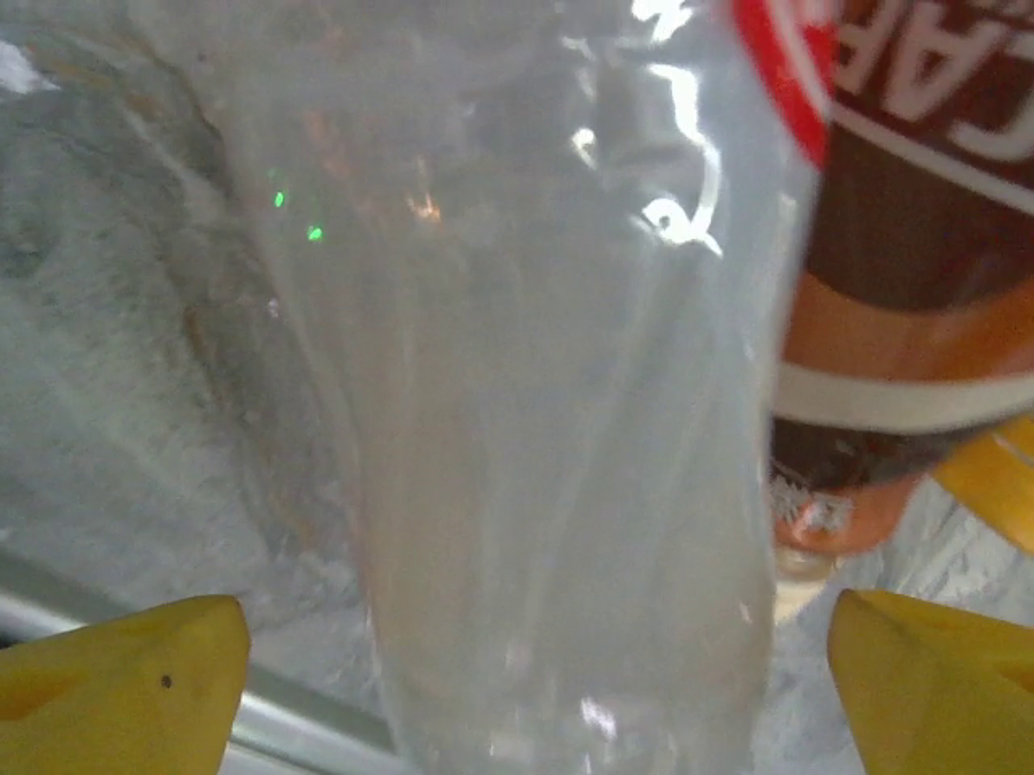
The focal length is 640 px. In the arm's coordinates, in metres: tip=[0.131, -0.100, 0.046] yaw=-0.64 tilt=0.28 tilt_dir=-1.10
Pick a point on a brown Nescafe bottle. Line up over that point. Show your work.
Brown Nescafe bottle: pixel (910, 354)
Spot straight below the gripper: (503, 526)
Gap right in the picture ~ 0.042 m
Gap up in the picture ~ 0.044 m
Picture right, in the arm's axes = (cos(yaw), sin(yaw)) = (cos(-0.64), sin(-0.64)) = (0.802, -0.597)
Picture up, in the arm's axes = (-sin(yaw), cos(yaw)) = (0.597, 0.802)
Move = gap right * picture right + gap up * picture up = 0.042 * (0.802, -0.597) + 0.044 * (0.597, 0.802) = (0.060, 0.010) m
Target = tip + move = (0.131, -0.100) + (0.060, 0.010) = (0.191, -0.090) m
Length of the move = sqrt(0.060**2 + 0.010**2) = 0.061 m
Lined up to begin with (within 0.02 m)? 0.061 >= 0.02, so no
